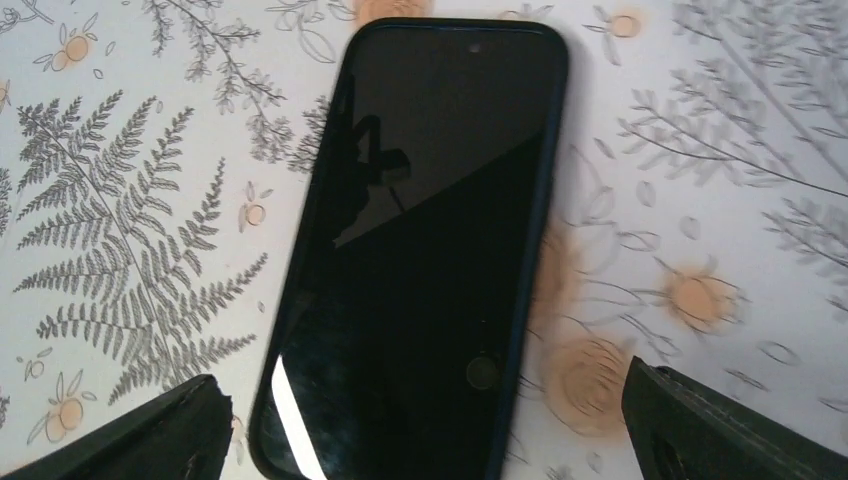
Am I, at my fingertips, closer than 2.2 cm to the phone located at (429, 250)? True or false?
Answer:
False.
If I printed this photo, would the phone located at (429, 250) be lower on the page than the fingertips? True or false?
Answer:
False.
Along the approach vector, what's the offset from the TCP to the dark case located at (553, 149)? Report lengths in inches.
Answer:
Around 2.4 in forward.
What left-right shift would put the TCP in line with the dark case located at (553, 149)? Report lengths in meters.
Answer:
Roughly 0.036 m right for the dark case located at (553, 149).
